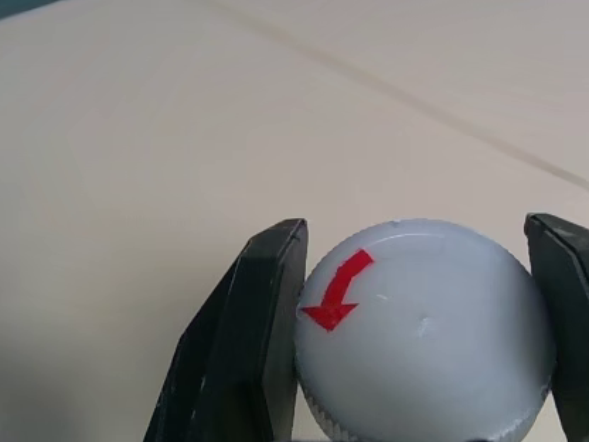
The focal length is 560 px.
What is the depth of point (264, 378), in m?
0.081
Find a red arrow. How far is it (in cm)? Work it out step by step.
Pixel: (333, 309)
Edge pixels: (316, 322), (371, 260)
Span in the image = √((371 − 316)² + (322 − 260)²) = 83 px
Real span ≈ 1.6 cm
Distance = focal length × real span / span in the image = 560 × 1.6 / 83 = 10.8 cm
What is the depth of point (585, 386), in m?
0.091
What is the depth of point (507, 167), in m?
0.487
